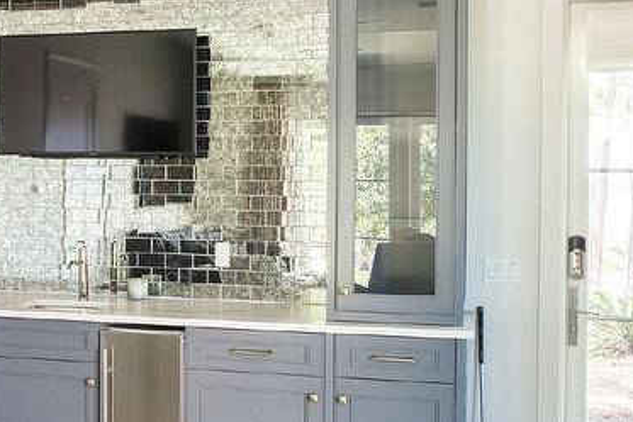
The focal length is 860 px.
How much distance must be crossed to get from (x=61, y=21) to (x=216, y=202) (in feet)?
4.10

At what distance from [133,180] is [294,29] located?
3.59ft

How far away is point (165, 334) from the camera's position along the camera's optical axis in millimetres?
3621

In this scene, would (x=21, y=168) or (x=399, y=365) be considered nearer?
(x=399, y=365)

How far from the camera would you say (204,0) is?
4.17 m

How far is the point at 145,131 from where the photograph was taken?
4088mm

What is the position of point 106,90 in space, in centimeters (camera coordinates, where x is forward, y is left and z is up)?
(413, 103, 59)

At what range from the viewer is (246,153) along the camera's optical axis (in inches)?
163

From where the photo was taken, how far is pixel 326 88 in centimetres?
404

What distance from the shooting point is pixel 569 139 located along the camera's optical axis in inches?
156

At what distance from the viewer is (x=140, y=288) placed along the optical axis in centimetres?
405

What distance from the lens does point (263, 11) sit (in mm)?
4100

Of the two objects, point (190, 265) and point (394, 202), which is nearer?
point (394, 202)

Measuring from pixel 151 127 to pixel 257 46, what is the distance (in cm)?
64

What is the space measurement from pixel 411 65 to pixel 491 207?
0.81m

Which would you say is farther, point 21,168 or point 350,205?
point 21,168

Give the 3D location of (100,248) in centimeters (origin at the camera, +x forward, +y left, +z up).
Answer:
(427, 109, -19)

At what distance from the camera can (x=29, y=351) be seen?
3751 mm

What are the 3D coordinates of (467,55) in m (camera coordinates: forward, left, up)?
(3.49, -0.60, 0.63)

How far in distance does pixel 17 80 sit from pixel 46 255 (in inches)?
35.5

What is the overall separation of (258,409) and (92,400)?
0.74m
